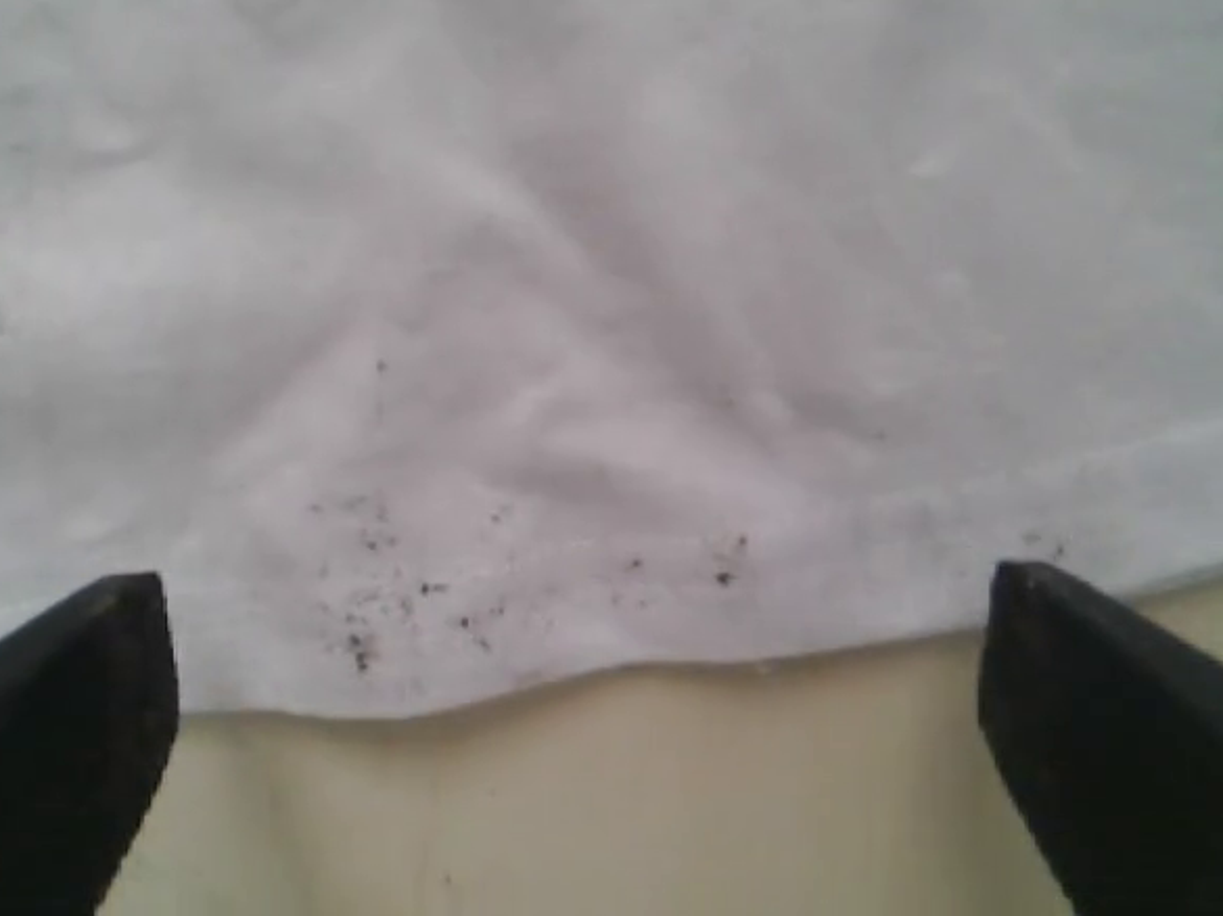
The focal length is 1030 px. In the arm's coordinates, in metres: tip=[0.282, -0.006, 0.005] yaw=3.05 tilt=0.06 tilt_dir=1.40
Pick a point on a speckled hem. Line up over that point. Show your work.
Speckled hem: pixel (532, 645)
Spot straight below the gripper: (580, 562)
Offset right in the picture: about -0.006 m
Offset up in the picture: about -0.011 m
Picture right, in the arm's axes = (cos(yaw), sin(yaw)) = (cos(3.05), sin(3.05)) = (-0.996, 0.091)
Picture up, in the arm's axes = (-sin(yaw), cos(yaw)) = (-0.091, -0.996)
Move = offset right * picture right + offset up * picture up = -0.006 * (-0.996, 0.091) + (-0.011) * (-0.091, -0.996) = (0.007, 0.010) m
New position = tip + move = (0.282, -0.006) + (0.007, 0.010) = (0.289, 0.004) m
Length of the move = sqrt(0.007^2 + 0.010^2) = 0.012 m
Lined up to begin with (within 0.02 m)? 0.012 < 0.02, so yes
